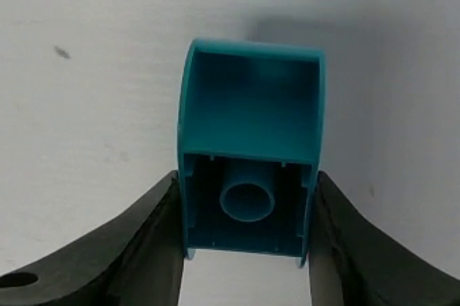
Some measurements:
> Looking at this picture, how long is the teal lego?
5.4 cm
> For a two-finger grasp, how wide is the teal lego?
3.3 cm
